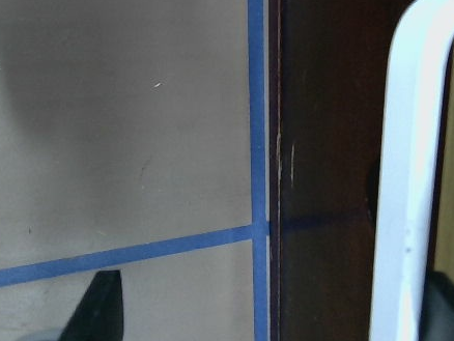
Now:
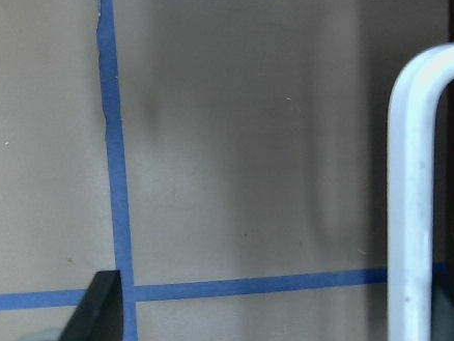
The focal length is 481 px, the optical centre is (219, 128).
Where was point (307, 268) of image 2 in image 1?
[40, 256]
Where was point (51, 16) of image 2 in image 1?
out of view
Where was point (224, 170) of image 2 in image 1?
out of view
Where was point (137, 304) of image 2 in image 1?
out of view
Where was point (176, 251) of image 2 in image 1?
out of view
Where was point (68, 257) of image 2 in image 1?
out of view
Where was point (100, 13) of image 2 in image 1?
out of view
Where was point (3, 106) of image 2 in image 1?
out of view
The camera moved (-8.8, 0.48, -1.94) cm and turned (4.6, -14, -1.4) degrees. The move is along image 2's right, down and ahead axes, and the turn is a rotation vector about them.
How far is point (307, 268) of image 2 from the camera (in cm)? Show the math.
Same point in image 1: (40, 256)
Lens distortion: small
Without the rotation = (40, 256) rotated by (-4.6, 14, 1.4) degrees = (159, 287)
Shift in x = 159 - 307 = -148 px
Pixels from centre = 159 - 219 = -60 px
Depth = (focal length * move right - pixels from centre * move ahead) / shift = (481 * (-8.8) - (-60) * (-1.94)) / (-148) = (-4232.8 - 116.4) / (-148) = -4349.2 / (-148) = 29.4 cm
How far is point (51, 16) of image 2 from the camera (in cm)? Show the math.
Same point in image 1: out of view, so can't triangulate
Depth ~ 26.3 cm
